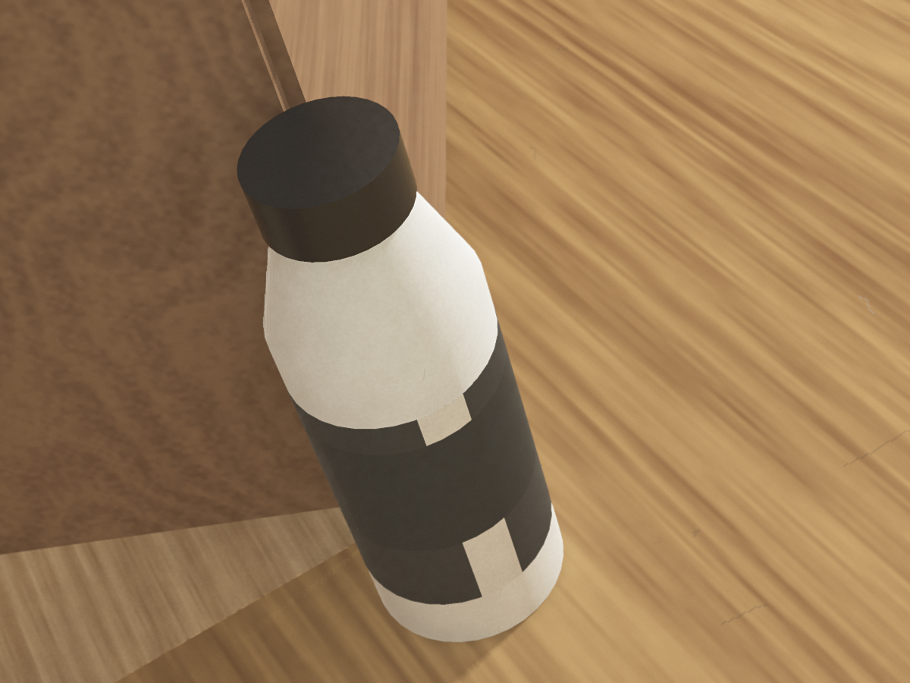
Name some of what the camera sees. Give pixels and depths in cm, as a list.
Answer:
- bottle (400, 372): 30.3 cm

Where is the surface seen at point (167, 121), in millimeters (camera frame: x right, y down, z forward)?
(-55, -42, 314)

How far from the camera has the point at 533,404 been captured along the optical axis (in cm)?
40.9

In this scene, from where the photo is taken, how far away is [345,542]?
15.44 inches

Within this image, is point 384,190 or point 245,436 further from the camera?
point 245,436

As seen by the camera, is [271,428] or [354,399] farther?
[271,428]

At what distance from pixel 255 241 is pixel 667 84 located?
7.37 inches

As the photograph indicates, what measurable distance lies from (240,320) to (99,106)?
6.2 centimetres

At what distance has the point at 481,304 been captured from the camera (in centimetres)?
31.2

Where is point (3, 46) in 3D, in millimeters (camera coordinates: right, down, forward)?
(-83, -54, 301)

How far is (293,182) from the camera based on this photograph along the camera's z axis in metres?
0.287

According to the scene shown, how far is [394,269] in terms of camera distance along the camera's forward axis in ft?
0.972

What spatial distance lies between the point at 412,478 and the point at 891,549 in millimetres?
110

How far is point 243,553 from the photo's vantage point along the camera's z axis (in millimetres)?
397

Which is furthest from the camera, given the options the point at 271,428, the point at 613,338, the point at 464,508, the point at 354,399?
the point at 613,338

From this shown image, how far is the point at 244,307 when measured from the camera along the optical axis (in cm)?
35.0

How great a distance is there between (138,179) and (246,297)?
3.8cm

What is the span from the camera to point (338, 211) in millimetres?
283
